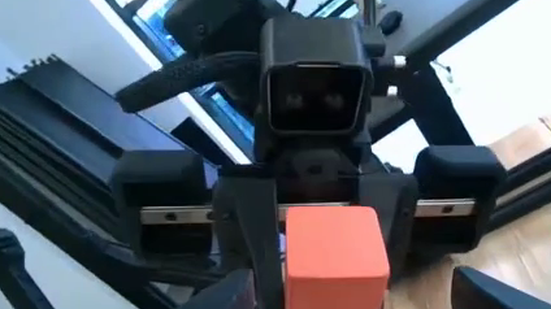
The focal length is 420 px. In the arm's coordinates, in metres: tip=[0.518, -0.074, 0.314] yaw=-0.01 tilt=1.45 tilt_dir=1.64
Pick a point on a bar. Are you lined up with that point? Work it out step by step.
Bar: at (333, 283)
Going straight down, the gripper lands: below the image
Offset right in the image ≈ -0.012 m
Offset up in the image ≈ 0.017 m
Image right, in the arm's axes = (cos(yaw), sin(yaw)) = (cos(-0.01), sin(-0.01)) = (1.000, -0.010)
Image up, in the arm's axes = (-sin(yaw), cos(yaw)) = (0.010, 1.000)
Move = offset right * image right + offset up * image up = -0.012 * (1.000, -0.010) + 0.017 * (0.010, 1.000) = (-0.012, 0.017) m
New position = tip + move = (0.518, -0.074) + (-0.012, 0.017) = (0.506, -0.057) m
Distance to move = sqrt((-0.012)^2 + 0.017^2) = 0.021 m
Lined up (within 0.02 m)? 0.021 >= 0.02, so no
